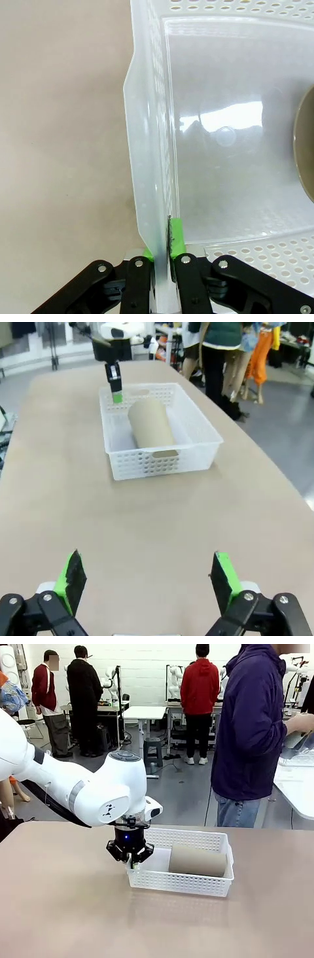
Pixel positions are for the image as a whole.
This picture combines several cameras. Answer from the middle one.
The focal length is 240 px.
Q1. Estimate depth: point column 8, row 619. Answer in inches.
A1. Approximately 2.6 in.

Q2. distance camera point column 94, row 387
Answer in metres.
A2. The depth is 0.753 m.

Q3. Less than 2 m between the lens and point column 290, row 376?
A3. No.

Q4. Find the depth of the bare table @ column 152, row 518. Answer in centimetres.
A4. 38.2 cm from the camera.

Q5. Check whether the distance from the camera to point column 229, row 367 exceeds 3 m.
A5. No.

